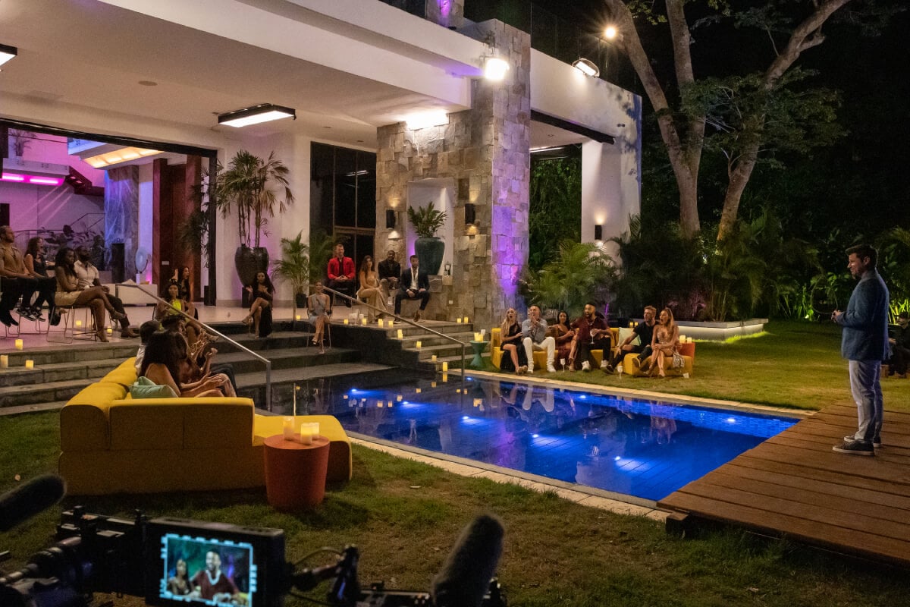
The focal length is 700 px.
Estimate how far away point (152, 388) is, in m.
4.816
